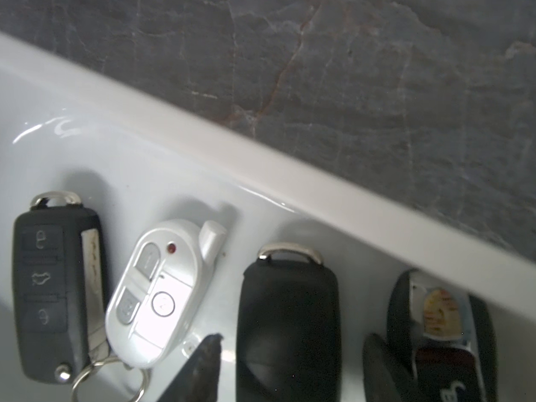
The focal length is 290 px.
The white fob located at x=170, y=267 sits 50 mm from the gripper's fingertips.
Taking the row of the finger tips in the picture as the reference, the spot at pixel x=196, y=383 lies below it.
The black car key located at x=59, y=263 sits 93 mm from the gripper's fingertips.
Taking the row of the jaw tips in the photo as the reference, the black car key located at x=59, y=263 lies above it.
